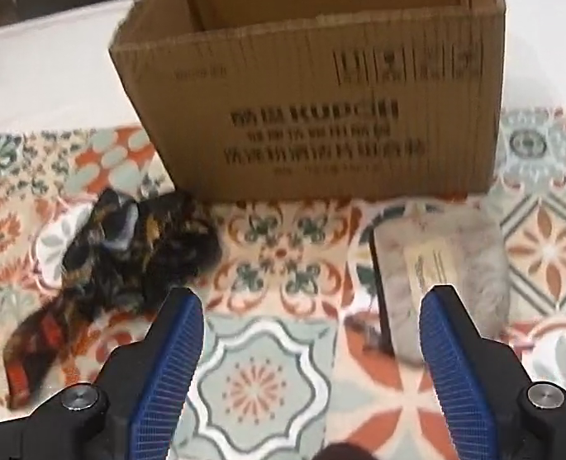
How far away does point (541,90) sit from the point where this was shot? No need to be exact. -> Approx. 15 in.
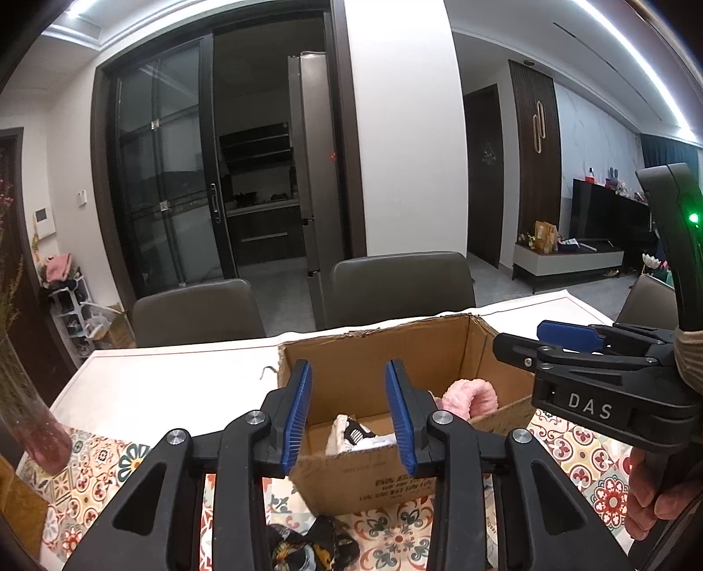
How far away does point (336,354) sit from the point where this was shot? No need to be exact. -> Approx. 12 in.
